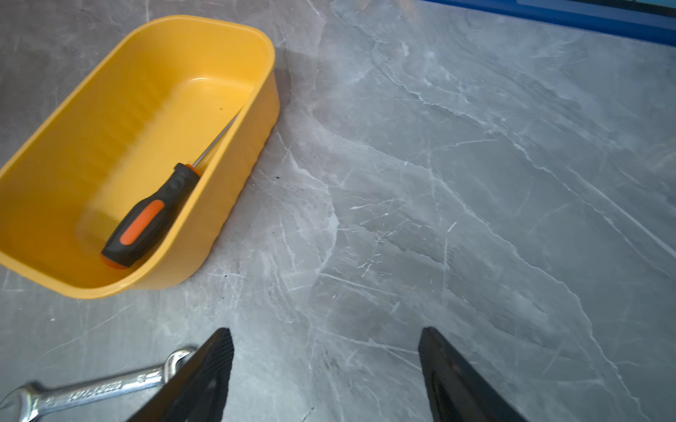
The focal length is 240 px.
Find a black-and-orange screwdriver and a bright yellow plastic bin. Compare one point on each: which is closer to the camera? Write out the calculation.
Black-and-orange screwdriver: at (146, 223), depth ≈ 19.7 cm
Bright yellow plastic bin: at (188, 69), depth ≈ 28.2 cm
Compare the depths: 19.7 < 28.2
Closer: black-and-orange screwdriver
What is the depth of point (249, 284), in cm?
20.3
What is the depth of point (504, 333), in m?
0.177
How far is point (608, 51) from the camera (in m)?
0.274
